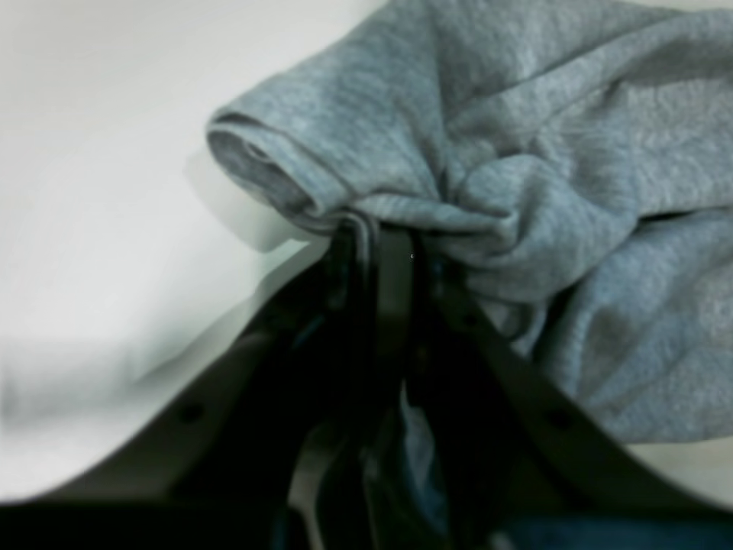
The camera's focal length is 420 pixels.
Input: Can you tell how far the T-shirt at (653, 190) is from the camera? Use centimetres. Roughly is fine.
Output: 13
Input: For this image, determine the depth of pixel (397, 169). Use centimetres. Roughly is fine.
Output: 11
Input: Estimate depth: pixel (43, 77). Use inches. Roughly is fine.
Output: 4
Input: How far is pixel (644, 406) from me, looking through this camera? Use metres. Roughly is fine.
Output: 0.15
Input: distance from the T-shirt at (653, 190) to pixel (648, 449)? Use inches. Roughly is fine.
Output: 4
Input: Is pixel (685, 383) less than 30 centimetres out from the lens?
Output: yes
